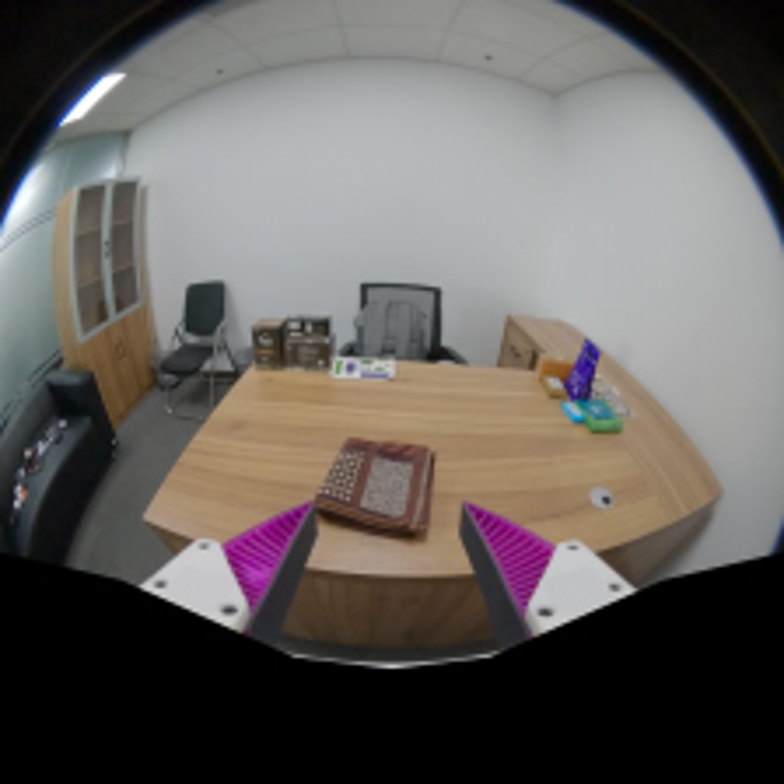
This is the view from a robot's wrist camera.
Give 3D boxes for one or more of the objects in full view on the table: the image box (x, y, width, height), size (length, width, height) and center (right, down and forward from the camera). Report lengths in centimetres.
brown patterned folded cloth: [315, 438, 119, 98], [18.5, 16.5, 5.3], [-2.0, 16.6, 52.0] cm

